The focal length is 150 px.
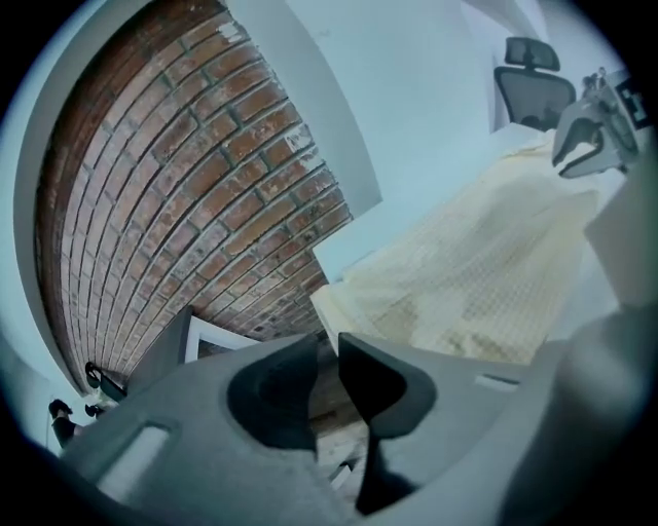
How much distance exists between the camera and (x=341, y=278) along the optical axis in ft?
0.64

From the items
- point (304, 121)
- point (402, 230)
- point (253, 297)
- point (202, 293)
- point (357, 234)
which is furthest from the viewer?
point (253, 297)

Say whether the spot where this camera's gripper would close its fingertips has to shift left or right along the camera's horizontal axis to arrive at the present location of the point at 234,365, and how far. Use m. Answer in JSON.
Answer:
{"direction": "left", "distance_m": 0.052}

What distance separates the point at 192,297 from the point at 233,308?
152 mm

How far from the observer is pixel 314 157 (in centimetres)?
34.0

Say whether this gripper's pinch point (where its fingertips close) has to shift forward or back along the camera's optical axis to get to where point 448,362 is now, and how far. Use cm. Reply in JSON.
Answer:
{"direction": "back", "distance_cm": 6.3}

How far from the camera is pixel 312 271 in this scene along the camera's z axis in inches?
21.95

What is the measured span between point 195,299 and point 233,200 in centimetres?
36.7

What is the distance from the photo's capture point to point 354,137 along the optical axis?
0.20 m

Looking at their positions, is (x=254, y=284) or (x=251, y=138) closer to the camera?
(x=251, y=138)

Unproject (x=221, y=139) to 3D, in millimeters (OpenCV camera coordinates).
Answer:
(-223, -254, 237)

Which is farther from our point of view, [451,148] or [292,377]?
[451,148]

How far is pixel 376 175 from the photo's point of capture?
220 mm

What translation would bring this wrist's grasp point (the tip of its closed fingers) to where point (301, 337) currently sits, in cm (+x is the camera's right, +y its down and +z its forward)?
(-2.6, 0.1, -1.1)

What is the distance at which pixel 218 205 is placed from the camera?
31.5 centimetres

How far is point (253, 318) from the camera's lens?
1.907 feet

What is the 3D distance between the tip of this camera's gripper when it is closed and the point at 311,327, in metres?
0.75

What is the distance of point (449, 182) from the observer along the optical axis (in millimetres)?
206

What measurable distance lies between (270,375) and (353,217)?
1.575 ft

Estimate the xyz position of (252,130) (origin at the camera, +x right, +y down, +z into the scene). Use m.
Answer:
(-0.160, -0.275, 0.254)

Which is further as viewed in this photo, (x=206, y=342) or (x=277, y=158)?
(x=206, y=342)

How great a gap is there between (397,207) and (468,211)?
10.5 cm

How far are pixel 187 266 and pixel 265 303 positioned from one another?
0.995 ft

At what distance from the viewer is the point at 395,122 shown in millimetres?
172

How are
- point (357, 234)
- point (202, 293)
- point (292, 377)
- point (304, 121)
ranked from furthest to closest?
point (202, 293) → point (304, 121) → point (357, 234) → point (292, 377)

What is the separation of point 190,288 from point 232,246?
0.710 feet

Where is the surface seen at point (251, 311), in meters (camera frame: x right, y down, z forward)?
(-0.299, 0.209, 0.555)
